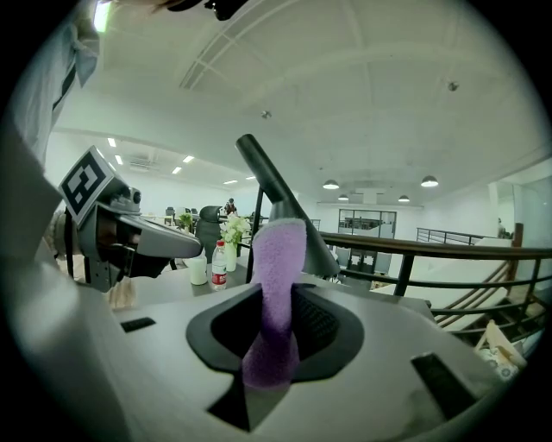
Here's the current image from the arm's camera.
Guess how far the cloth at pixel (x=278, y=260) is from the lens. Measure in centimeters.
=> 10 centimeters
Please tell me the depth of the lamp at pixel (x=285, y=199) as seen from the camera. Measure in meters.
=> 0.22 meters
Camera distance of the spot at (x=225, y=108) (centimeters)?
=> 215 centimeters
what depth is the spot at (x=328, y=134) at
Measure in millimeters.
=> 2880 millimeters
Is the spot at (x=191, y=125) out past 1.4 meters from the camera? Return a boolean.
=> true
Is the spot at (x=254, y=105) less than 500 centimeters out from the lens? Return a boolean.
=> true
